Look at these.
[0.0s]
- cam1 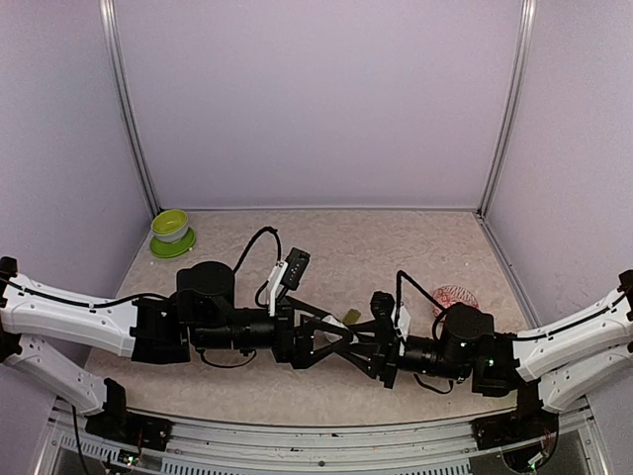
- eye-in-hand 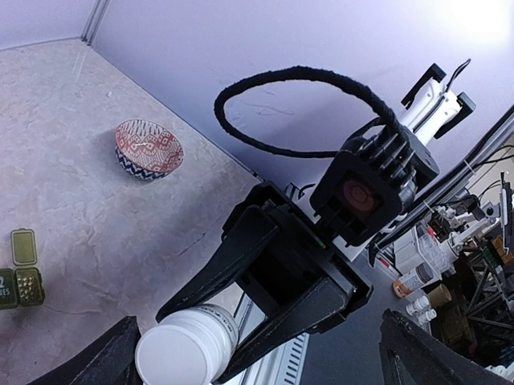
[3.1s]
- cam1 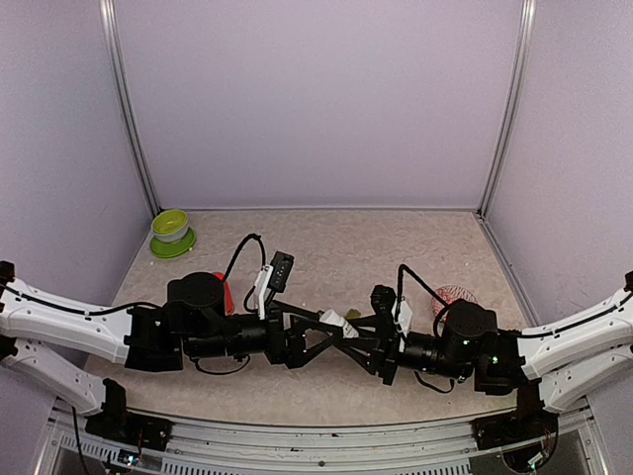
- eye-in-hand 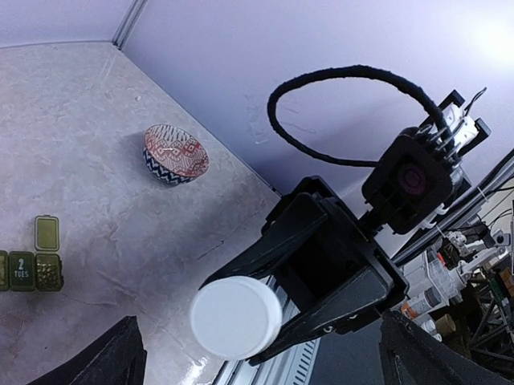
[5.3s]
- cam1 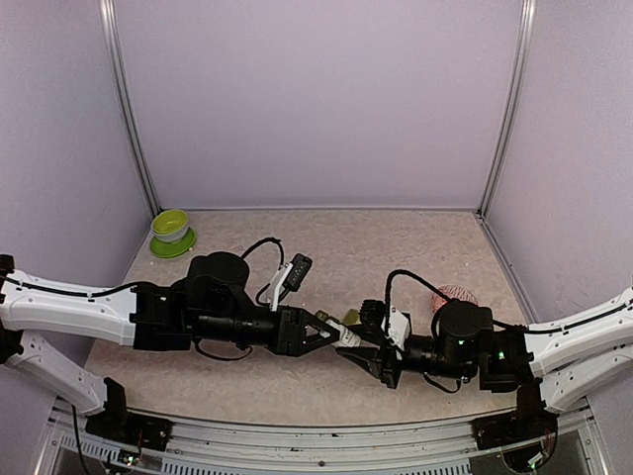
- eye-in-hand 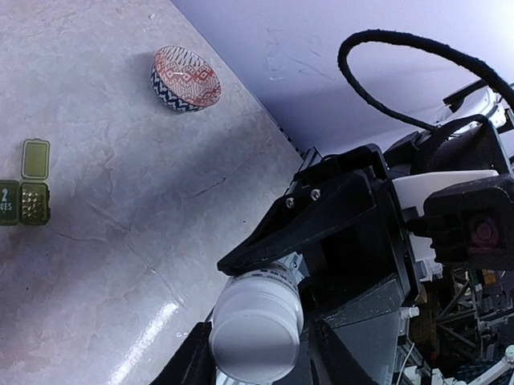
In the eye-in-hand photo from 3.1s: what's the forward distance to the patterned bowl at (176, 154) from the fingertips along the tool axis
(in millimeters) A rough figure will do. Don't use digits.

Four hundred seven millimetres.

